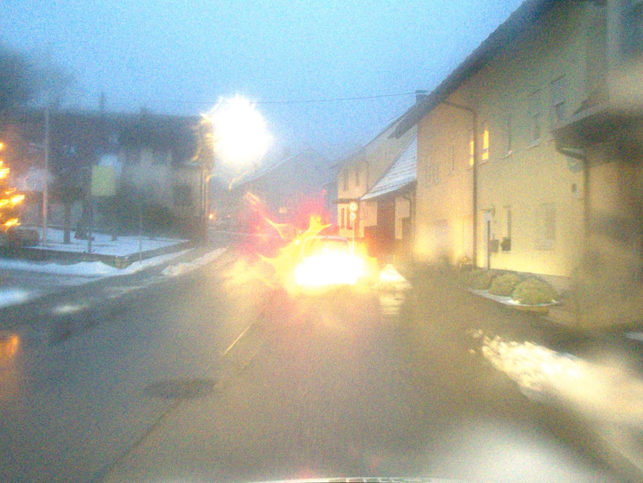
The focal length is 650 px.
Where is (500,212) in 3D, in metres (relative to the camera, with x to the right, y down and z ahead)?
(5.29, -0.81, 18.92)

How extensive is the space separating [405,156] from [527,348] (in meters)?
31.3

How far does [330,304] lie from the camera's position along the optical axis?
15.4 metres

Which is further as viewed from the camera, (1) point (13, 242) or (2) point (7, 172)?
(2) point (7, 172)

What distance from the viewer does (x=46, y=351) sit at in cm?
852

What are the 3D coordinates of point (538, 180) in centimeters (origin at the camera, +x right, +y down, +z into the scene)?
(548, -146, 1619)

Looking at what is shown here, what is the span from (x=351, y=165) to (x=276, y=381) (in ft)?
124

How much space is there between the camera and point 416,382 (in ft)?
22.2

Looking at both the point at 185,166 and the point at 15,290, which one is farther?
the point at 185,166

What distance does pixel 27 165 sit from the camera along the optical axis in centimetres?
4623

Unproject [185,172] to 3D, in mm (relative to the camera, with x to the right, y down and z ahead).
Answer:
(-10254, -4929, 49430)

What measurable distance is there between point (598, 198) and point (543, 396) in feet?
26.4

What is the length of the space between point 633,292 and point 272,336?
20.3 feet

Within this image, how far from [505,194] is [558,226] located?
369 centimetres

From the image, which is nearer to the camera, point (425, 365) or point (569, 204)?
point (425, 365)

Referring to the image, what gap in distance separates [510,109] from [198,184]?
113 ft

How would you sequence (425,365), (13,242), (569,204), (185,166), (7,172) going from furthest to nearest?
(185,166) > (7,172) > (13,242) > (569,204) > (425,365)

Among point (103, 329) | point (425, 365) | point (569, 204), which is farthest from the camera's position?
point (569, 204)

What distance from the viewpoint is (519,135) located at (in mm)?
17543

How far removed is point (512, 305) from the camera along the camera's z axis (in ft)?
44.6

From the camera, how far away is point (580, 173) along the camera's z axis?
14.0 meters

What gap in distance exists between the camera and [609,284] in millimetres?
11743

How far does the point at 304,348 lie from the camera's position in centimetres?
866
